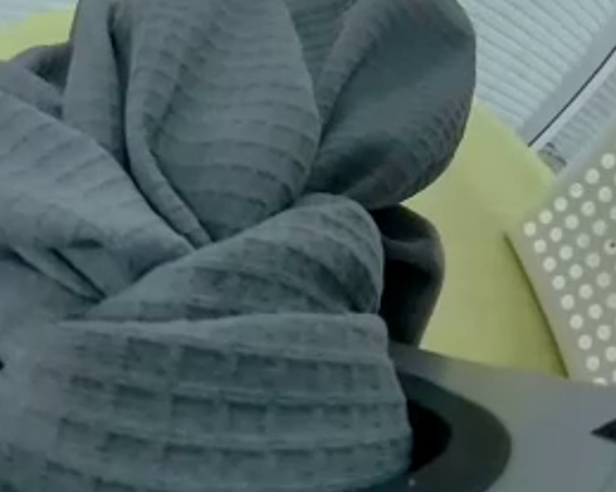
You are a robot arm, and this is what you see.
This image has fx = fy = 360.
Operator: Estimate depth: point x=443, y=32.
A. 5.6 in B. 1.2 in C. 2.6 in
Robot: A
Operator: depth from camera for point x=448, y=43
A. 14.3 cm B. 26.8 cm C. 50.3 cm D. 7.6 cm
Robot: A
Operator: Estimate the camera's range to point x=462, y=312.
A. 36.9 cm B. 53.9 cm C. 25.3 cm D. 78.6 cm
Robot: C
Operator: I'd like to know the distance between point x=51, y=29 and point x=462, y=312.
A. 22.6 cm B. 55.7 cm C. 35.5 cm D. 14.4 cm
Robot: C
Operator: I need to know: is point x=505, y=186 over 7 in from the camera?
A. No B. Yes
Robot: B
